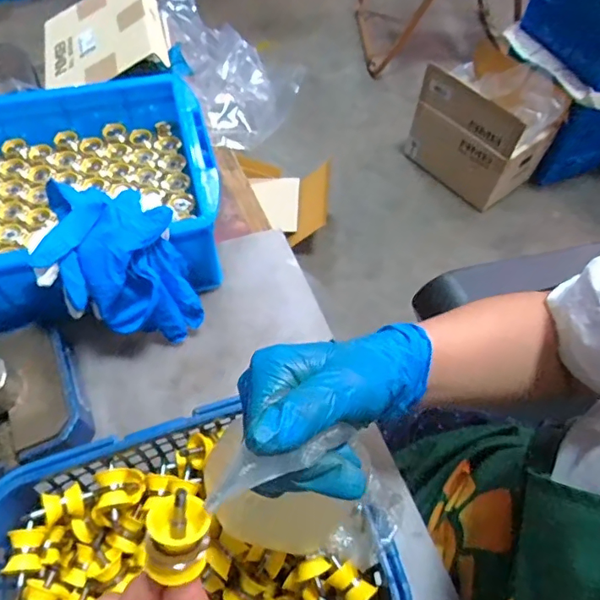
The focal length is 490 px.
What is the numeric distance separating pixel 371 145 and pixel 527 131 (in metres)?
0.446

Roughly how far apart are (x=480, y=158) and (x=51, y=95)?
3.379ft

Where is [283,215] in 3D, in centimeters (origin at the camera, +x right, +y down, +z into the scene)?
(-4.3, -22.1, 127.5)

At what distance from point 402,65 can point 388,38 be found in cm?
10.9

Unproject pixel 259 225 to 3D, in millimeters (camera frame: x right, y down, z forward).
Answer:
(-50, -91, 587)

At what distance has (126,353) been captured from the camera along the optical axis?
18.91 inches

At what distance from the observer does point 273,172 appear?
1.351 metres

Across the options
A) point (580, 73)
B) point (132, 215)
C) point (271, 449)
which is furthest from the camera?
point (580, 73)

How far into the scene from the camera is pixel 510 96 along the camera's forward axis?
3.984 ft

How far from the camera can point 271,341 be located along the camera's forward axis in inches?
19.50

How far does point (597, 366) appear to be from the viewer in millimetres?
314

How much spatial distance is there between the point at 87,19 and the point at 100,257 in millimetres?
488

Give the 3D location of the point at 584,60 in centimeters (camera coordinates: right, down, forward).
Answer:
(65.8, -55.5, 113.0)

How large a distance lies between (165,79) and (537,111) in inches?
37.39

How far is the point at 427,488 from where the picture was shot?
1.565 feet

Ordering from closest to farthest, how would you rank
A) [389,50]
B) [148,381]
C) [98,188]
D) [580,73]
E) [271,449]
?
[271,449] < [148,381] < [98,188] < [580,73] < [389,50]

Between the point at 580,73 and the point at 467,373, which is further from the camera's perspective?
the point at 580,73

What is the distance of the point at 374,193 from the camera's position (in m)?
1.324

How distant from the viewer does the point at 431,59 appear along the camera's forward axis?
165.0 centimetres

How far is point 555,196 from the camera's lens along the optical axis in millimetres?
1291

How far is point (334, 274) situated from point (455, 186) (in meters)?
0.430

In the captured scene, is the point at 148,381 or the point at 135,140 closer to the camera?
the point at 148,381

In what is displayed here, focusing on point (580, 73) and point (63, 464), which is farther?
point (580, 73)
